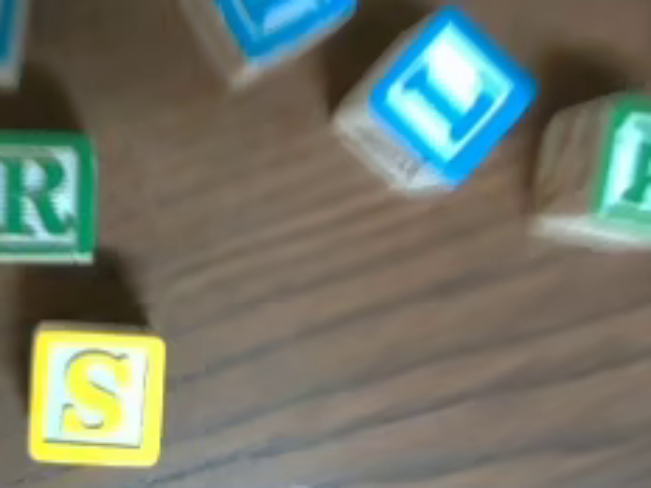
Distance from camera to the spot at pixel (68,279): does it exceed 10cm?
Yes.

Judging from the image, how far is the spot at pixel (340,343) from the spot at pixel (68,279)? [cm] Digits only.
7.4

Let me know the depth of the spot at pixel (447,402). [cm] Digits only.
25.7

